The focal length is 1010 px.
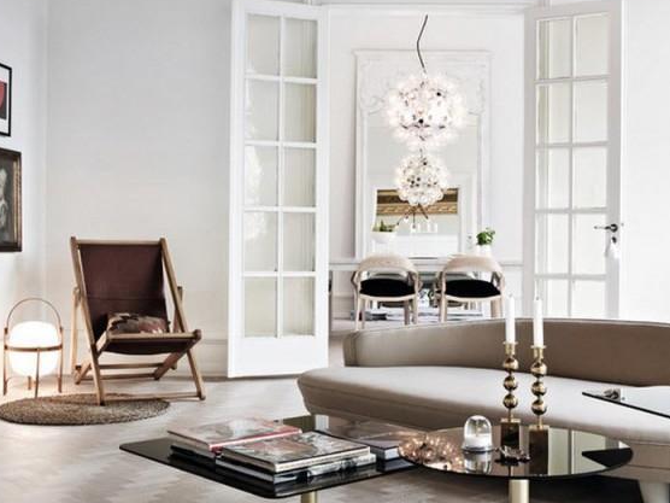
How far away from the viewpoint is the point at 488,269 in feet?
28.8

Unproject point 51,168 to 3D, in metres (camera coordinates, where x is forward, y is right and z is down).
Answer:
(7.61, -2.10, -0.62)

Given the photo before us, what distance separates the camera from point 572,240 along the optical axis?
6.88 m

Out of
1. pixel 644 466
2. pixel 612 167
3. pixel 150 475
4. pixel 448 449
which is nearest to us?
pixel 448 449

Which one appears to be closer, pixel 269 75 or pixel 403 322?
pixel 269 75

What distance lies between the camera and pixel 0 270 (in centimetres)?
693

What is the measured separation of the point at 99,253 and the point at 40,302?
894 mm

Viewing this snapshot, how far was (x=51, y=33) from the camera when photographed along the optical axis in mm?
7577

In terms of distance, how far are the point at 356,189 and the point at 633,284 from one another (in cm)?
524

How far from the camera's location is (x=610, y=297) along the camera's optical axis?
22.0 ft

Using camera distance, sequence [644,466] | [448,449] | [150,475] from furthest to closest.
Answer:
1. [150,475]
2. [644,466]
3. [448,449]

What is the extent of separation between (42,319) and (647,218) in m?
4.45

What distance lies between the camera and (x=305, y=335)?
7382mm

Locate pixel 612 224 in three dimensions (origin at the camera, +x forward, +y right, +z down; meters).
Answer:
(6.66, 1.87, -0.18)

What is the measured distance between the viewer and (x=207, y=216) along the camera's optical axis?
7.53 m

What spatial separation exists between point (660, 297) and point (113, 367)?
12.6 feet

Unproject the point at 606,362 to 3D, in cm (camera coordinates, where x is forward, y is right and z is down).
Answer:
(470, 128, 53)

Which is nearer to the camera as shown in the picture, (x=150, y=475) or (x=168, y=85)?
(x=150, y=475)

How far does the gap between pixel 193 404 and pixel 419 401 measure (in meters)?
2.36

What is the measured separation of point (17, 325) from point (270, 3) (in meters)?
2.82

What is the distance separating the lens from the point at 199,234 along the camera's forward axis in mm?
7528

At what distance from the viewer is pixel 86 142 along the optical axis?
758 centimetres

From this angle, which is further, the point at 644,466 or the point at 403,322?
the point at 403,322
